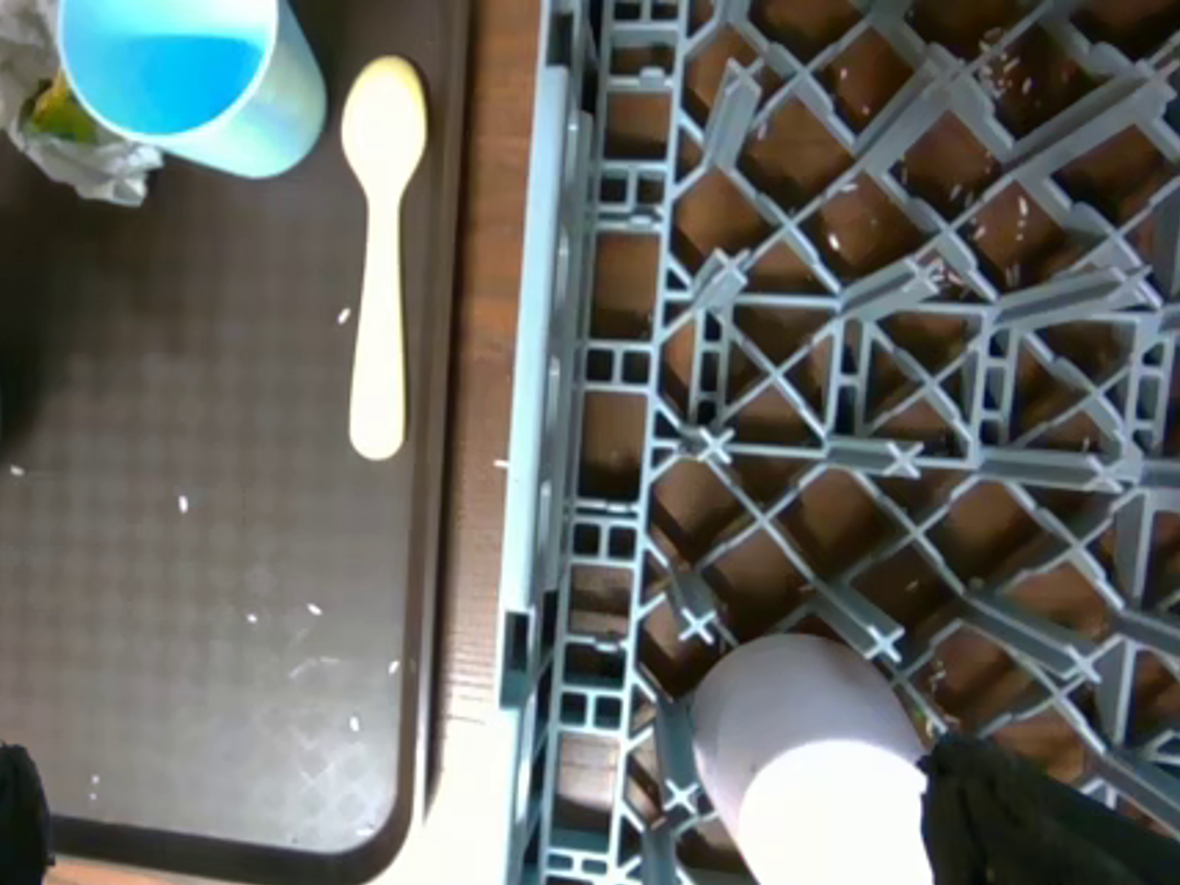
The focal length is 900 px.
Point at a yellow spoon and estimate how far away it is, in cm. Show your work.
Location: (384, 100)
Edges: (384, 59), (384, 459)
Span in the image = 459 - 59 = 400 px
True span ≈ 15.9 cm
Depth = focal length * true span / span in the image = 900 * 15.9 / 400 = 35.8 cm
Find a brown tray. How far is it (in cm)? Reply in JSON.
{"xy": [188, 649], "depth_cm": 39.4}
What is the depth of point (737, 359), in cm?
33.6
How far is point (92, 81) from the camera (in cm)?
29.9
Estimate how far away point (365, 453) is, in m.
0.372
